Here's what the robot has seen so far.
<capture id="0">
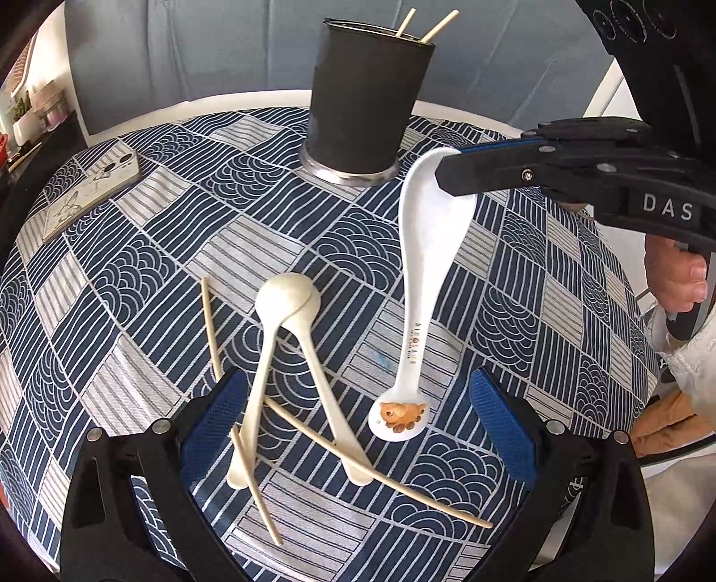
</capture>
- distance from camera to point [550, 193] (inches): 3.0
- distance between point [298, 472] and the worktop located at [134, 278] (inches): 7.7
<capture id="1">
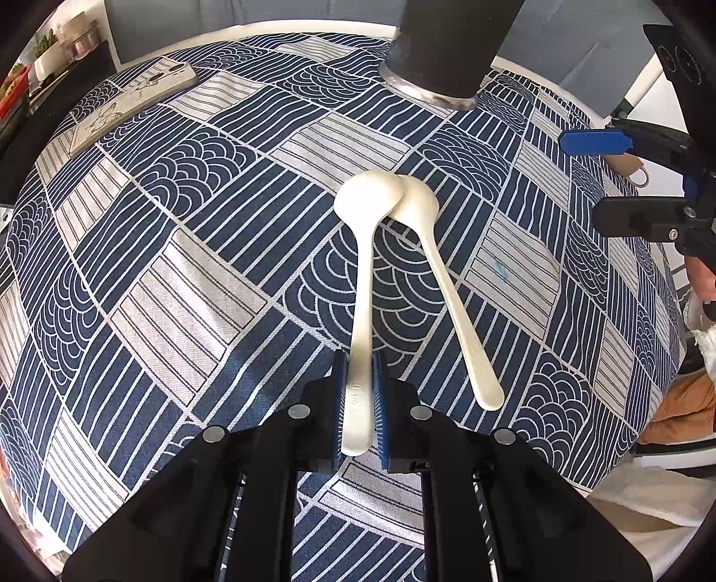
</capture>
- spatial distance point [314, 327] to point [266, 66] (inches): 10.9
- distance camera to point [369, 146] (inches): 7.0
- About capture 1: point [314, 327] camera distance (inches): 5.2
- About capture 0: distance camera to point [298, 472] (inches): 5.5
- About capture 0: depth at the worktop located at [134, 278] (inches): 6.9
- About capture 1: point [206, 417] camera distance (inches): 4.2
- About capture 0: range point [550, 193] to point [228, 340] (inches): 7.7
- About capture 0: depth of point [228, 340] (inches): 6.8
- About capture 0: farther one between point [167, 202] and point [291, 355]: point [167, 202]
